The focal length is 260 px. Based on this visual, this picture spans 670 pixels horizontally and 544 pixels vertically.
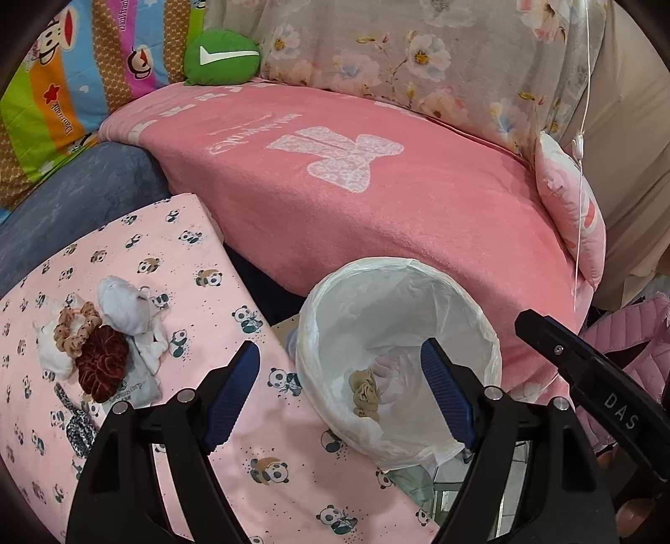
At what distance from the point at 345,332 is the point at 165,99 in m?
0.982

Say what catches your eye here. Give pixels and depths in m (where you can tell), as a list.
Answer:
- floral pillow (418, 55)
- pink blanket (377, 201): 0.373 m
- patterned band (77, 423)
- green cushion (221, 57)
- dark red scrunchie (102, 362)
- white plastic bag (456, 293): 0.326 m

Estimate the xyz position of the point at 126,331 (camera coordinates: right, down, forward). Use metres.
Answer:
(-0.206, 0.055, 0.179)

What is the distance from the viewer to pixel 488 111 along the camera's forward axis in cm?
62.0

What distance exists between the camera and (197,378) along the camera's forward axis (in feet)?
0.687

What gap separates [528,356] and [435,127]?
0.712 m

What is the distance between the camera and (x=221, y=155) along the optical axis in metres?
0.398

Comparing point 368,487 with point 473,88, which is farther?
point 473,88

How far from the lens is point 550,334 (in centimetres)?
10.5

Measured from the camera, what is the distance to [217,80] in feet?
2.463

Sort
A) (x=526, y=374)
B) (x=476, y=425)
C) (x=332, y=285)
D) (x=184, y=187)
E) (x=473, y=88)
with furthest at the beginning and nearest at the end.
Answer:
(x=473, y=88) → (x=184, y=187) → (x=526, y=374) → (x=332, y=285) → (x=476, y=425)

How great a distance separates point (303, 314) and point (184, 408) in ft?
0.632

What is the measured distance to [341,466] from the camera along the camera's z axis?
18.4 cm

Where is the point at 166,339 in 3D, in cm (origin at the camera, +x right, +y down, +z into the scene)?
(-18.7, 7.0, 22.5)

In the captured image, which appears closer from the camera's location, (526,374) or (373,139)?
(526,374)

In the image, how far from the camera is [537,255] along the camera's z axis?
38.7 cm

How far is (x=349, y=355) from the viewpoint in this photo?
0.463m

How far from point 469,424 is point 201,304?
281 mm
